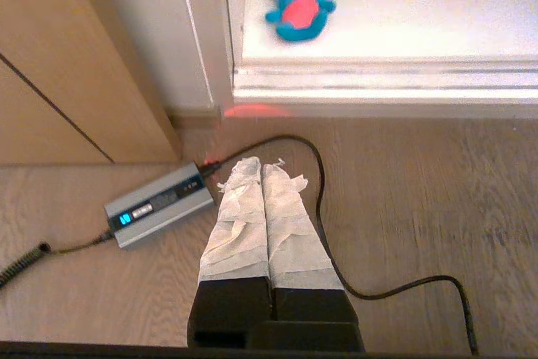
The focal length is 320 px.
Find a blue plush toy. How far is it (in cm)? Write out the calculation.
Position in the image: (300, 15)
Opposite edges: (267, 20), (327, 20)
Span in the image = 327 - 267 = 60 px
Actual span ≈ 13.1 cm
Distance from the camera = focal length × actual span / span in the image = 320 × 13.1 / 60 = 69.9 cm
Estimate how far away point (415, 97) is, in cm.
67.3
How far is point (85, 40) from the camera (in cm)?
38.6
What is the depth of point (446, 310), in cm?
60.1
